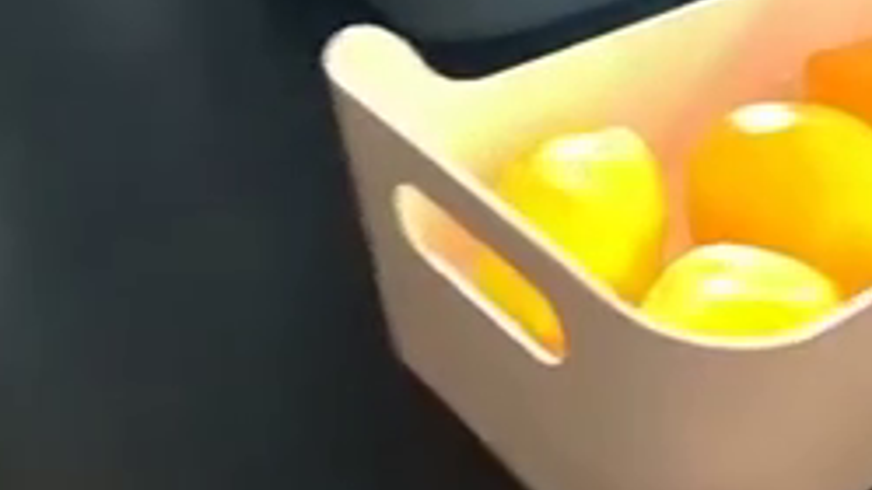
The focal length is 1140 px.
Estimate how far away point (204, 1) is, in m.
0.45
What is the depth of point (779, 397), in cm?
20.4
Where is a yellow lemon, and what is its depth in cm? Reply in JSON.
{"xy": [737, 292], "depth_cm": 24.8}
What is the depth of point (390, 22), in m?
0.43
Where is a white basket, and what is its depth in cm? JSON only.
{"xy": [691, 446], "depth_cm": 21.2}
